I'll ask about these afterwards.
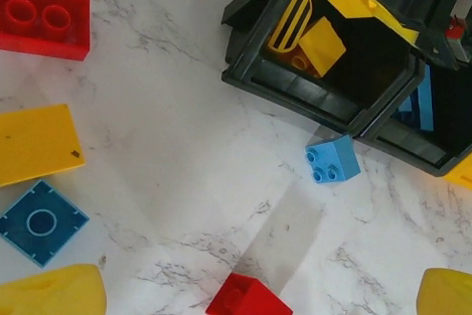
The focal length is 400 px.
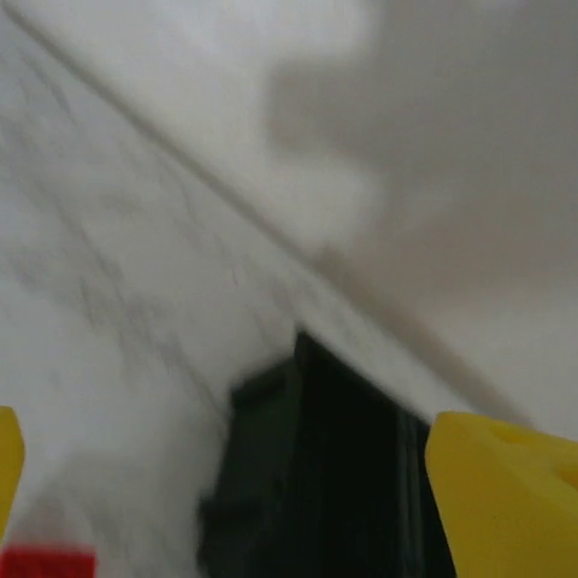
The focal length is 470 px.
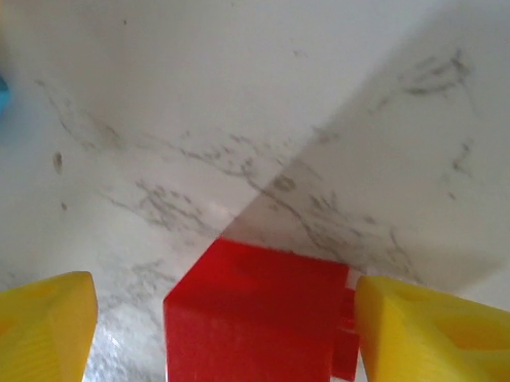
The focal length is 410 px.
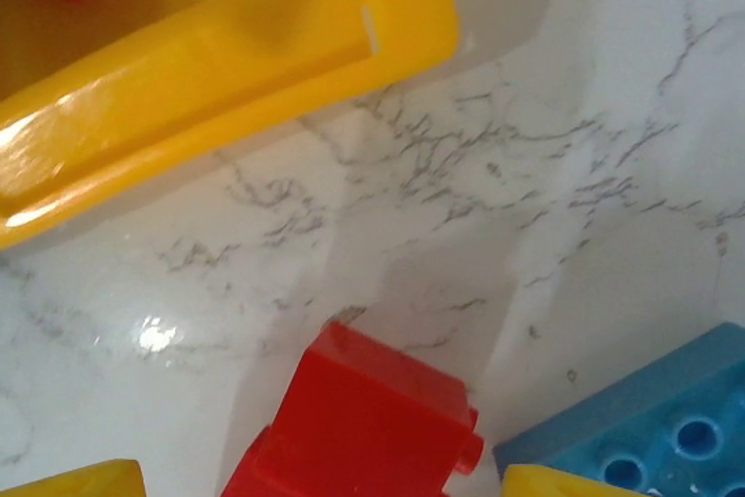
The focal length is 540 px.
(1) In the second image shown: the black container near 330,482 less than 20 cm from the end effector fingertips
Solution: no
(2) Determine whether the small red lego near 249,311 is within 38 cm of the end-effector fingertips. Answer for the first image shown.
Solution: yes
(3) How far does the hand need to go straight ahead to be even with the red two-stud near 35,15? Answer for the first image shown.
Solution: The red two-stud near 35,15: 13.9 cm.
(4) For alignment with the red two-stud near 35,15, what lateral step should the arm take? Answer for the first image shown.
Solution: About 11.6 cm left.
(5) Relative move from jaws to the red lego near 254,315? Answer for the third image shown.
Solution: Go 0.6 cm right, 0.1 cm down and 0.5 cm back.
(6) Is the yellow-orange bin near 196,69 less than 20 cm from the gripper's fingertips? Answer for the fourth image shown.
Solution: yes
